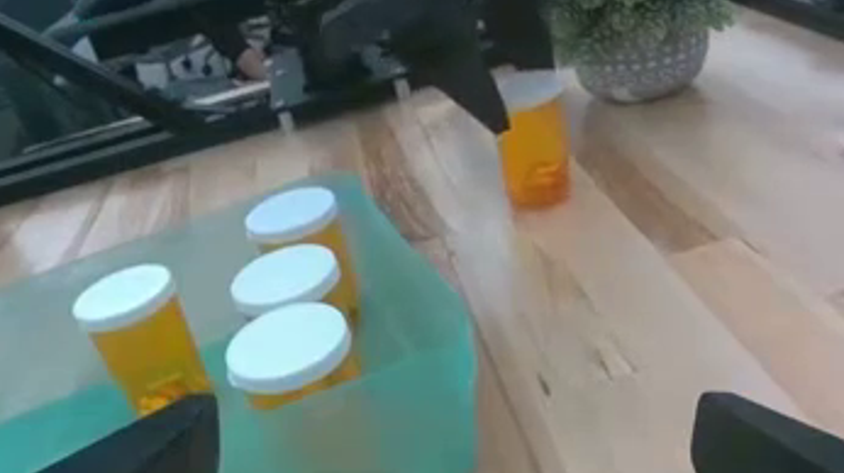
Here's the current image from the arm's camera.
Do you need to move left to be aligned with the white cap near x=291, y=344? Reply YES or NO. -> YES
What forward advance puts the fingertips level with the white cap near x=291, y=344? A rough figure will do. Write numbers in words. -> fifteen centimetres
